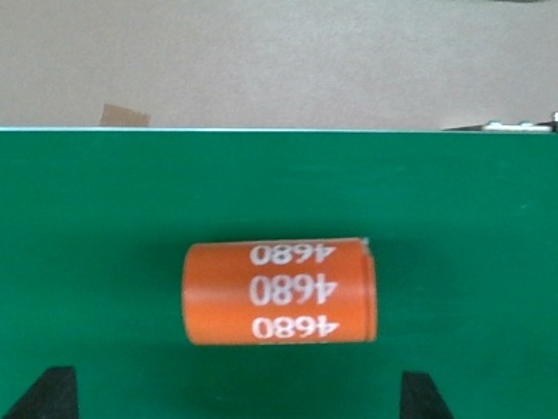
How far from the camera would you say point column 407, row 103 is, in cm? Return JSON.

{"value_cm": 32.0}

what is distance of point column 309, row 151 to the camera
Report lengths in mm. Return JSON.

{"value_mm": 258}

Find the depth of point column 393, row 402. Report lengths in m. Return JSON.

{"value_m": 0.269}

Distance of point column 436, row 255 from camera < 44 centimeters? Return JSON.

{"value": true}

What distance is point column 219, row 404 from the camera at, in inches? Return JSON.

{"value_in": 10.8}

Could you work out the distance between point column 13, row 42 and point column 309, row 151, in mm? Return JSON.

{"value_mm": 206}

